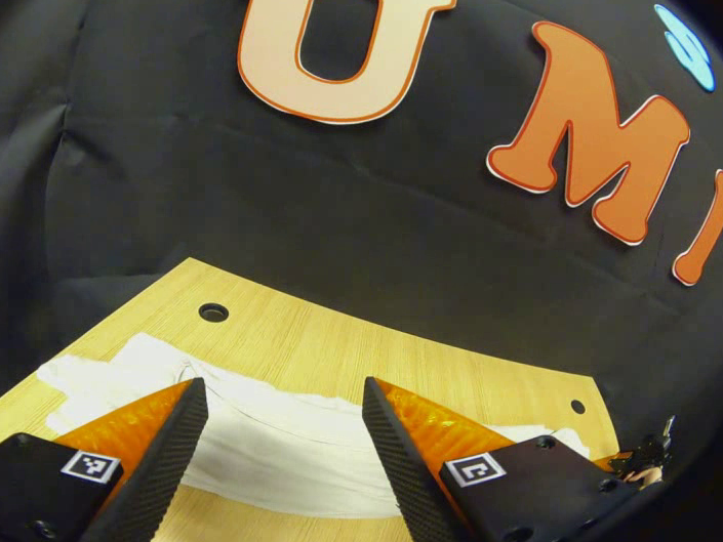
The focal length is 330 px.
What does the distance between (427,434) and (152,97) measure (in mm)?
625

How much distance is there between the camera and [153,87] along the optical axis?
39.1cm

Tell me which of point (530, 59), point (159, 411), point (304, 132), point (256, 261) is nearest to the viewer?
point (159, 411)

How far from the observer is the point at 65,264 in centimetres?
49.8

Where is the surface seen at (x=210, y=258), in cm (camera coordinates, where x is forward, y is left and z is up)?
(65.4, 32.3, 2.7)

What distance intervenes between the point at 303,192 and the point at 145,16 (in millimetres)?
477

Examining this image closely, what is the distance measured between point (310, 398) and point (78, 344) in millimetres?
399

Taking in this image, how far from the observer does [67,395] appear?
276mm

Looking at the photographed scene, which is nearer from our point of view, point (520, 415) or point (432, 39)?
point (432, 39)

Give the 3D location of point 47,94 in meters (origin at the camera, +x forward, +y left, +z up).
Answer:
(0.297, 0.546, 0.365)

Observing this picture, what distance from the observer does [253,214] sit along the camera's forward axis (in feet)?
1.867

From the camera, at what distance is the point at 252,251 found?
624mm

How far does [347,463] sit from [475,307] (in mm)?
407

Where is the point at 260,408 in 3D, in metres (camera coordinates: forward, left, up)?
(0.439, 0.139, -0.239)

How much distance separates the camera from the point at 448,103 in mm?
389

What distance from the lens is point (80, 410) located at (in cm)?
27.3

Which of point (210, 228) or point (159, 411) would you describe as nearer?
point (159, 411)

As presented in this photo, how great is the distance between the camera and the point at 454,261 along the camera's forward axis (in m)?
0.577

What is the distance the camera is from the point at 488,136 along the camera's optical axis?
0.414m

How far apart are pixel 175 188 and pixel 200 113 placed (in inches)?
7.02

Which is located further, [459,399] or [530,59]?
[459,399]

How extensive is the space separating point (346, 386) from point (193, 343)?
0.279m

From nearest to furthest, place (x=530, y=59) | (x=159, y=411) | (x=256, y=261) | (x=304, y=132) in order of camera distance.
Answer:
(x=159, y=411), (x=530, y=59), (x=304, y=132), (x=256, y=261)
